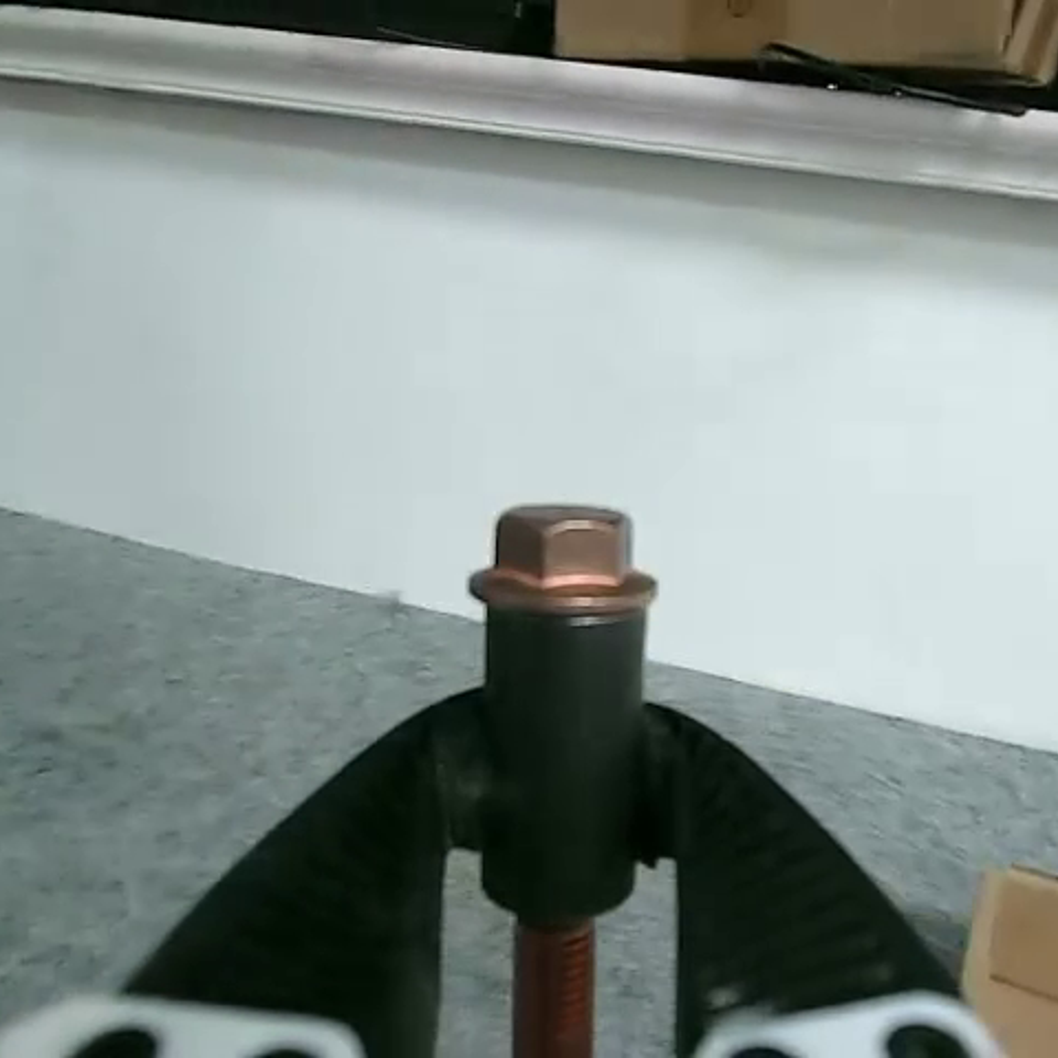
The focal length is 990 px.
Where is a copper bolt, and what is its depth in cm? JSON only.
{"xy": [560, 556], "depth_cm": 10.3}
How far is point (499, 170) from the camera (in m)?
0.449
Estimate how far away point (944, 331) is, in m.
0.420
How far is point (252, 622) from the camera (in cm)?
48.6
